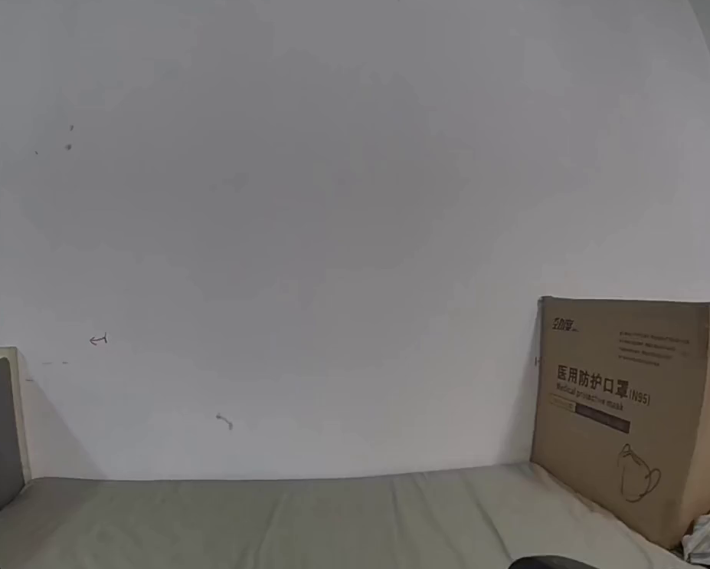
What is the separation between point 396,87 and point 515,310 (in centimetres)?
70.7

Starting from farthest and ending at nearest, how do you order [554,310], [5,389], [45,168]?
1. [554,310]
2. [45,168]
3. [5,389]

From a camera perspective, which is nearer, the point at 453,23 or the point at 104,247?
the point at 104,247

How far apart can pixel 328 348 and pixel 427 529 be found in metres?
0.509

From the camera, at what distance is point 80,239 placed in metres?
0.982

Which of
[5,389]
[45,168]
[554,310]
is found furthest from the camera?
[554,310]

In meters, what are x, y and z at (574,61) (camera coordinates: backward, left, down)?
(-1.322, -0.793, -0.786)

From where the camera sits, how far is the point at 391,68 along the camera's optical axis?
1183 millimetres

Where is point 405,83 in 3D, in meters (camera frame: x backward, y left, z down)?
(-1.189, -0.165, -0.573)

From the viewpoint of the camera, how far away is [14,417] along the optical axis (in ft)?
2.780

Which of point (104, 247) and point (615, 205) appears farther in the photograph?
point (615, 205)

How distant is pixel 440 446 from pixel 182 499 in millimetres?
716

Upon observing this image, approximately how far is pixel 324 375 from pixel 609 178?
1.145m

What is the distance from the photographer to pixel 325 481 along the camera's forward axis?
41.55 inches

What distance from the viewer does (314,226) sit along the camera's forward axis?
1.117 metres

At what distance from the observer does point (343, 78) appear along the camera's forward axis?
3.782ft

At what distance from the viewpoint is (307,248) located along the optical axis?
1.110 meters

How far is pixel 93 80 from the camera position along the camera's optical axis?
3.303 ft

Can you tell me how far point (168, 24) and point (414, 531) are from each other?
144.4 centimetres

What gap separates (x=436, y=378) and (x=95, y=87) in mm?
1252

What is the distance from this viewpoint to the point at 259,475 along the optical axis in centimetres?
105.4

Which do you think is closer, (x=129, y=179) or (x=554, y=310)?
(x=129, y=179)

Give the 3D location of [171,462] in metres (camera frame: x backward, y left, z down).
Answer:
(-1.003, 0.474, 0.464)
